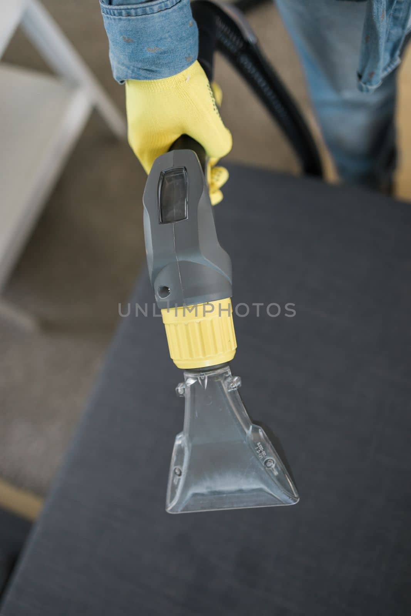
Q1. I'm curious how wide the transparent upholstery nozzle is. (in centimetres) A rough figure will do. Spell it out.
A1. Twelve centimetres

Q2. Does the width of the yellow work glove exceed 13 centimetres?
A2. Nope

Q3. So how far away from us is the transparent upholstery nozzle in this picture in centimetres? A rough figure will do. Spell it out.
A3. Fifty-four centimetres

